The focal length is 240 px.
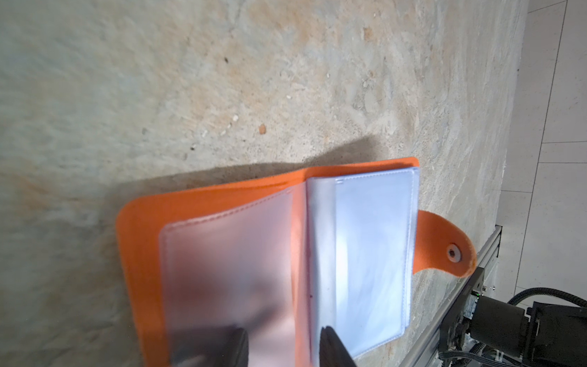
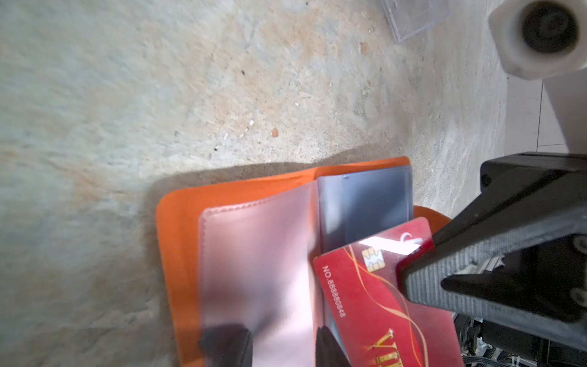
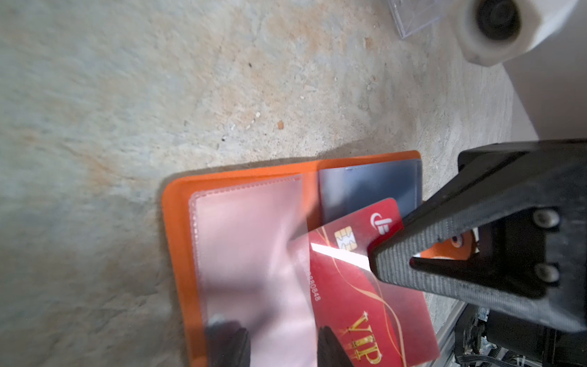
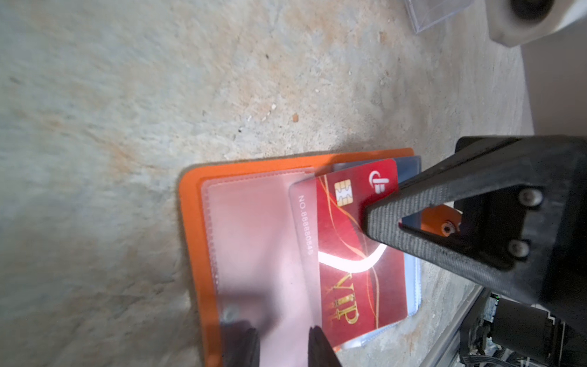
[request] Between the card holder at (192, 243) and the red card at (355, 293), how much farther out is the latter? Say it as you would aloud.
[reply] Four centimetres.
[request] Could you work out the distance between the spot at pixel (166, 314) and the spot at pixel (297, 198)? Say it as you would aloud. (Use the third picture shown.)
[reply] Seven centimetres.
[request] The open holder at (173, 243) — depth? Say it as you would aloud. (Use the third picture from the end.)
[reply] Seven centimetres.
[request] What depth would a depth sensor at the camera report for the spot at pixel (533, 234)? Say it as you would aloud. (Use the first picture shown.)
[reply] Fifty-seven centimetres.
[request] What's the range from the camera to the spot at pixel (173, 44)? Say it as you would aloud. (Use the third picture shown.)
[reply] Eight centimetres.
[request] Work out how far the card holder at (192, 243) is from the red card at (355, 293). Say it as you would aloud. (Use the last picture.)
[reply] Eight centimetres.
